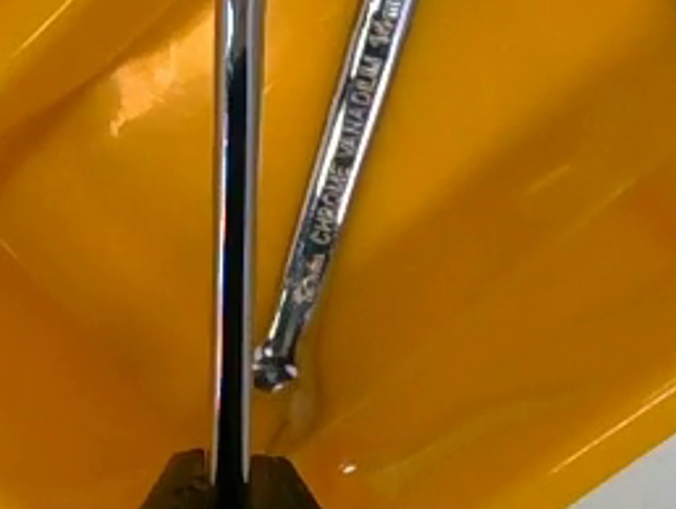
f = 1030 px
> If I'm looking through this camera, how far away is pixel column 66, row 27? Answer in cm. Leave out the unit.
15.4
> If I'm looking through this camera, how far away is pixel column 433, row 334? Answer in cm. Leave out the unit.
23.4
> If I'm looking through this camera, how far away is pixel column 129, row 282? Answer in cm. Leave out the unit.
23.5
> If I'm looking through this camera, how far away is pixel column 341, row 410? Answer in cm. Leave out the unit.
24.0
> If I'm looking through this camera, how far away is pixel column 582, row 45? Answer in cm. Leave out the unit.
22.1
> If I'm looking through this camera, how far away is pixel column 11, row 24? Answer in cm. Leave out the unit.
15.1
